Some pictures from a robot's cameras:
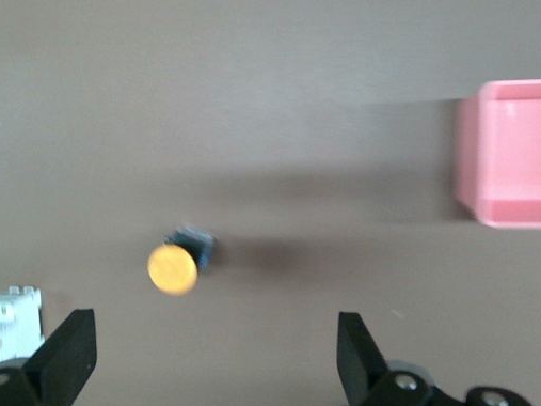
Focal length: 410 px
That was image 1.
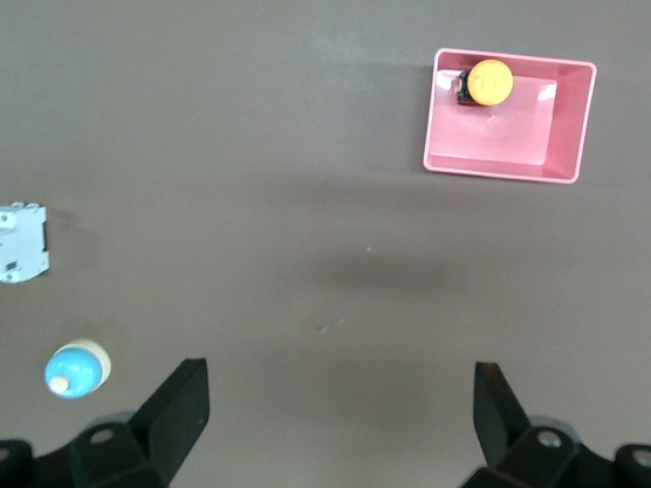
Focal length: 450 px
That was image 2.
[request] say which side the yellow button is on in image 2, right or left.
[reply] Right.
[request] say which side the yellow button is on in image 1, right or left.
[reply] Left.
